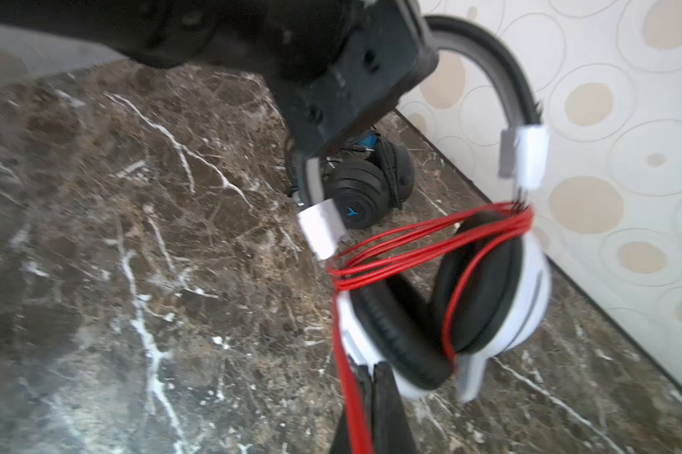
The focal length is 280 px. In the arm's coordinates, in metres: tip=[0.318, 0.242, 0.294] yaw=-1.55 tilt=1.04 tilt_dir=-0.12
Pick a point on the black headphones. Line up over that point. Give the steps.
Black headphones: pixel (364, 192)
Going straight down, the gripper lands at: (315, 394)
Offset right in the picture ≈ 0.037 m
Offset up in the picture ≈ 0.219 m
Picture right, in the arm's axes = (cos(yaw), sin(yaw)) = (cos(-1.55), sin(-1.55)) = (0.021, -1.000)
Picture up, in the arm's axes = (-sin(yaw), cos(yaw)) = (1.000, 0.021)
Move = offset right · picture right + offset up · picture up = 0.037 · (0.021, -1.000) + 0.219 · (1.000, 0.021) = (0.220, -0.032) m
New position = tip + move = (0.318, 0.242) + (0.220, -0.032) = (0.538, 0.210) m
Distance to move = √(0.220² + (-0.032)²) = 0.222 m
Lined up before the move (within 0.02 m)? 0.222 ≥ 0.02, so no
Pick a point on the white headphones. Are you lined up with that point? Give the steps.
White headphones: pixel (521, 302)
Going straight down, the gripper lands at: (315, 394)
Offset right in the picture ≈ 0.095 m
Offset up in the picture ≈ 0.038 m
Picture right, in the arm's axes = (cos(yaw), sin(yaw)) = (cos(-1.55), sin(-1.55)) = (0.021, -1.000)
Picture up, in the arm's axes = (-sin(yaw), cos(yaw)) = (1.000, 0.021)
Move = offset right · picture right + offset up · picture up = 0.095 · (0.021, -1.000) + 0.038 · (1.000, 0.021) = (0.040, -0.094) m
New position = tip + move = (0.318, 0.242) + (0.040, -0.094) = (0.358, 0.148) m
Distance to move = √(0.040² + (-0.094)²) = 0.102 m
Lined up (within 0.02 m)? 0.102 ≥ 0.02, so no
